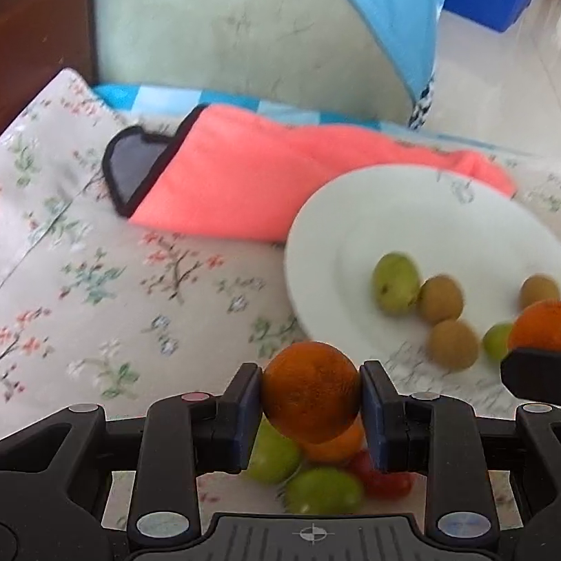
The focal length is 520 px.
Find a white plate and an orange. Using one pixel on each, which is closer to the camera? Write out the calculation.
White plate: at (457, 227), depth ~ 35.7 cm
Orange: at (308, 385), depth ~ 13.5 cm
Depths: 13.5 < 35.7
Closer: orange
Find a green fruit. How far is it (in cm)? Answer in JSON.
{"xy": [315, 491], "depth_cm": 20.3}
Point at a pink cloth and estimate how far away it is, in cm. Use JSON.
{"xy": [243, 174], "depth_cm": 33.5}
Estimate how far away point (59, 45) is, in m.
0.37
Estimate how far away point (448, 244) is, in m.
0.34
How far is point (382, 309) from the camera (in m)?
0.30
